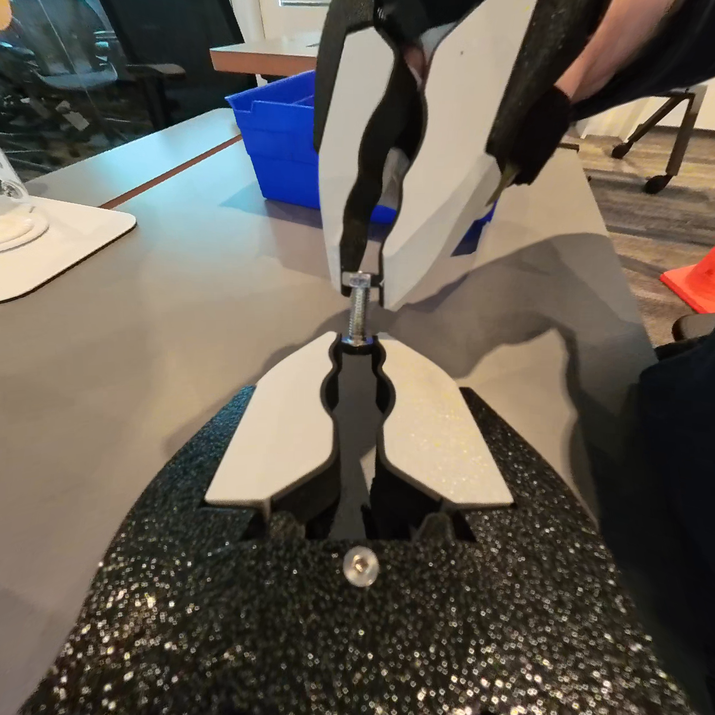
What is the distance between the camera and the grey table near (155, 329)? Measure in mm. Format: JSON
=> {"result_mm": 243}
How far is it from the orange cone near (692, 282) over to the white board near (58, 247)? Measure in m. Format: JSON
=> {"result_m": 1.964}
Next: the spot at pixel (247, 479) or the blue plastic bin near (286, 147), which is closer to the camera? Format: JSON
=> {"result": "spot at pixel (247, 479)"}
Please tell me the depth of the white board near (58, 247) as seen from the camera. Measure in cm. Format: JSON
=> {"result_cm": 31.0}
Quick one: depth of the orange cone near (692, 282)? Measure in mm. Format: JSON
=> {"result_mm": 1254}
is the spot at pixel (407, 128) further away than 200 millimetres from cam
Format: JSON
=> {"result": false}
